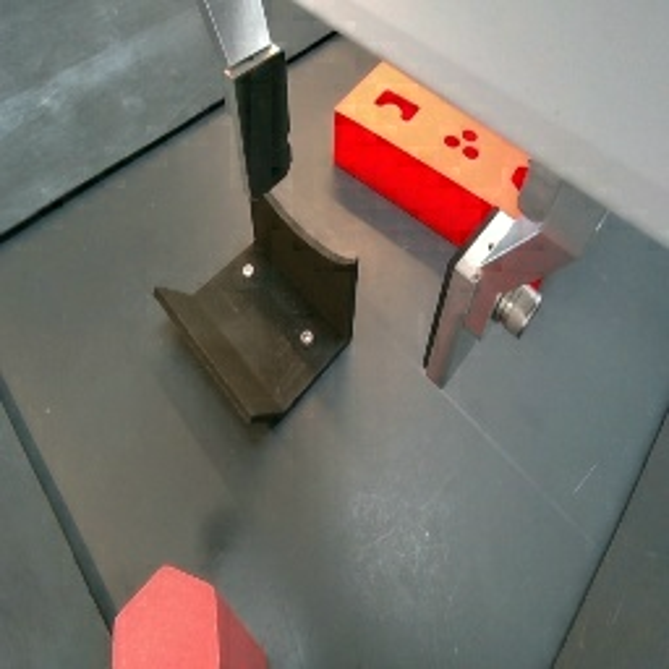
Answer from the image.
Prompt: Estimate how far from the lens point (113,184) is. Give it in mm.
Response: Approx. 426 mm

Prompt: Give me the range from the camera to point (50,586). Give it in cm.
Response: Approx. 23.6 cm

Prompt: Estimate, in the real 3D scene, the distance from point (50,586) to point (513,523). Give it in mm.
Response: Approx. 294 mm

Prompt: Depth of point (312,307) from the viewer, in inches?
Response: Approx. 13.8 in

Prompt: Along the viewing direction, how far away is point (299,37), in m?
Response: Approx. 0.537 m

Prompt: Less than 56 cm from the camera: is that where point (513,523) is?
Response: Yes

